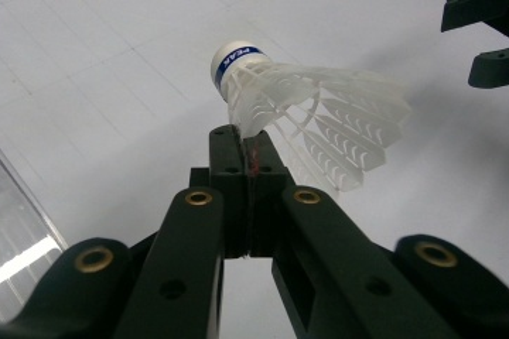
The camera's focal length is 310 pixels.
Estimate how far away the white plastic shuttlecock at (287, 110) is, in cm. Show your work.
Physical size ≈ 7.1 cm
Endpoints: (216, 86), (387, 146)
Size in pixels = √((387 - 216)² + (146 - 86)²) = 181 px
Depth = focal length × physical size / size in pixels = 310 × 7.1 / 181 = 12.2 cm
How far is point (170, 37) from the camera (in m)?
0.282
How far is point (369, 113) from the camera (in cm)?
11.0
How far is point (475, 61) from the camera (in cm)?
18.3
